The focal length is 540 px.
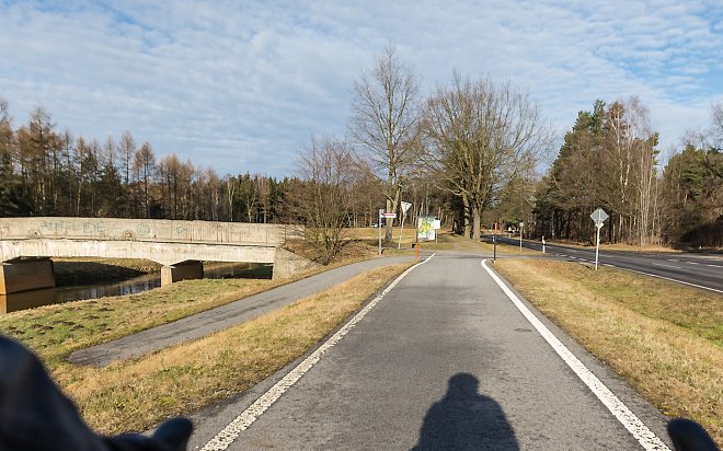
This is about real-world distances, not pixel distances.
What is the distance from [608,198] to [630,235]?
16.8 feet

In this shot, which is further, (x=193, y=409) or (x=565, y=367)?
(x=565, y=367)

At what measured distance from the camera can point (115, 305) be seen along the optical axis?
2189 centimetres

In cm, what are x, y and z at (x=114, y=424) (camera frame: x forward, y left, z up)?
(467, 210, -172)

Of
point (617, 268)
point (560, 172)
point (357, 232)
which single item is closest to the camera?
point (617, 268)

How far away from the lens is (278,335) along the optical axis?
8.26 meters

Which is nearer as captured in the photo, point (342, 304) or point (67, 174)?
point (342, 304)

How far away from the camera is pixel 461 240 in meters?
49.4

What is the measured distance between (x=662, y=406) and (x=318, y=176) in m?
30.7

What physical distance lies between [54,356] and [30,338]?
720cm

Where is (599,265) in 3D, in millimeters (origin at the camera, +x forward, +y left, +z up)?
(26931, -12254, -2088)

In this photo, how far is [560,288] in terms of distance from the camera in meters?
14.9

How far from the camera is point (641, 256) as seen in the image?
36.6 metres

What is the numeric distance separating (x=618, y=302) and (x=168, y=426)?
15.7 meters

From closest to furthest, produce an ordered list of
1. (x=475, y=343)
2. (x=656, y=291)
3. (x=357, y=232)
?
(x=475, y=343) < (x=656, y=291) < (x=357, y=232)

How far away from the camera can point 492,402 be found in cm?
484

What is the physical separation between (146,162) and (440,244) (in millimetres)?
54553

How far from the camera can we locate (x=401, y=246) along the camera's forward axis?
43.4 metres

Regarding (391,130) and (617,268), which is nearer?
(617,268)

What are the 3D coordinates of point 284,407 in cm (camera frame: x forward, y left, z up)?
(489, 70, -168)

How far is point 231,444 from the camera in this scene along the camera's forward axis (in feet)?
13.2

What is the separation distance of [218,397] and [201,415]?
0.50 meters

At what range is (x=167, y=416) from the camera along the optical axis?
472 cm
